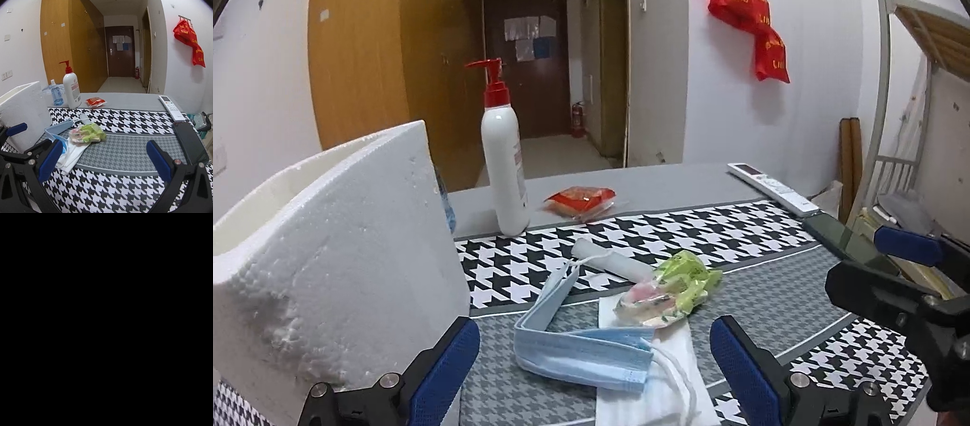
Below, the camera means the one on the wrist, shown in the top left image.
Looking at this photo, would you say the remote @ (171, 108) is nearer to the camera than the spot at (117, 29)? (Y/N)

Y

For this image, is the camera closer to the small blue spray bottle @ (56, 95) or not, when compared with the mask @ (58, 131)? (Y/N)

N

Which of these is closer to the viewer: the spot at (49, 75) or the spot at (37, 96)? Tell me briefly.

The spot at (37, 96) sits closer.

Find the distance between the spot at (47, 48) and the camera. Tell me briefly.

About 123.5 centimeters from the camera.

